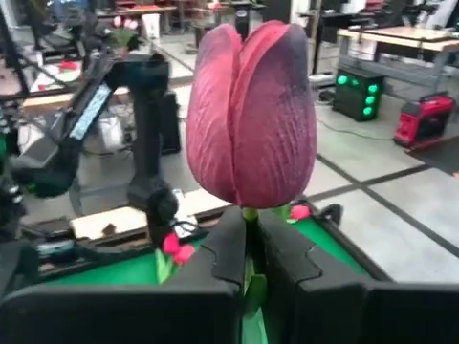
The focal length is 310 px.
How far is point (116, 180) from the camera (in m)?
2.349
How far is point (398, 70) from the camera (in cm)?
312.0
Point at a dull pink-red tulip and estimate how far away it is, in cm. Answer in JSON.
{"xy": [249, 114], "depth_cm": 7.9}
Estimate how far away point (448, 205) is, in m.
2.102
